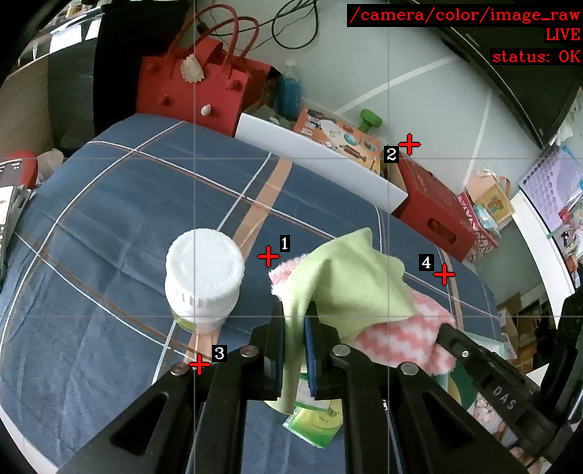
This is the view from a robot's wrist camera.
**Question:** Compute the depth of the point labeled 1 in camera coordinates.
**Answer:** ~26.5cm

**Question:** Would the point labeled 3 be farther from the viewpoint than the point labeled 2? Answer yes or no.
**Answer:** no

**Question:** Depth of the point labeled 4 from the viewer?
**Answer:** ~40.5cm

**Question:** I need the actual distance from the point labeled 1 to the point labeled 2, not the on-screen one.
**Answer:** ~67.2cm

